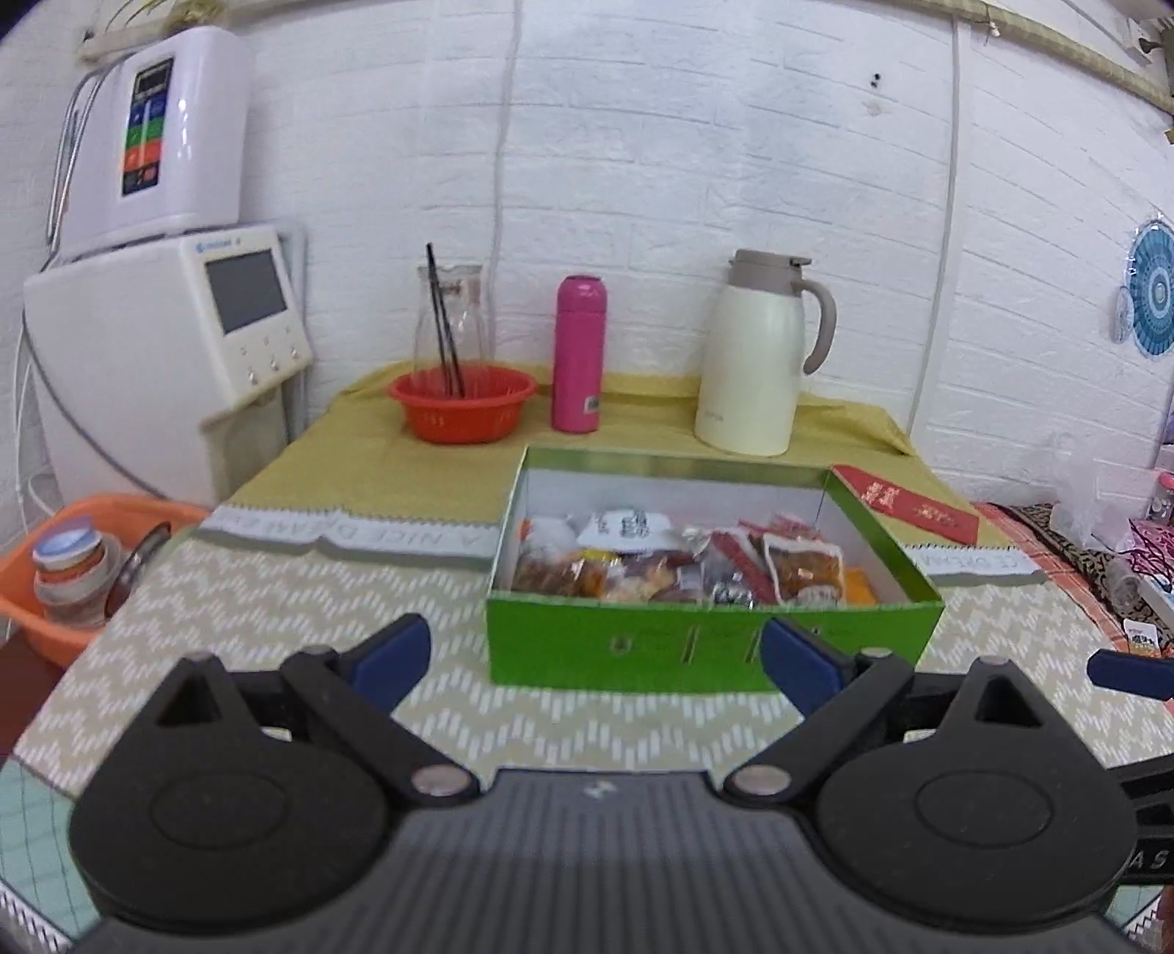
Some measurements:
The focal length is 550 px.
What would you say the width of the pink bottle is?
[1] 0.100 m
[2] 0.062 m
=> 2
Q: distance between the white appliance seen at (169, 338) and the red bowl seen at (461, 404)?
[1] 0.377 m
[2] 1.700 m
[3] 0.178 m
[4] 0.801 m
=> 1
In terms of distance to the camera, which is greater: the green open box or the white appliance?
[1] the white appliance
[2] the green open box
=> 1
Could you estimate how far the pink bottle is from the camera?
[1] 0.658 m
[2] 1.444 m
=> 1
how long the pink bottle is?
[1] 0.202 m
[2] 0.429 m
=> 1
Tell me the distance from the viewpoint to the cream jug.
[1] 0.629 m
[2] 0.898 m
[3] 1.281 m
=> 1
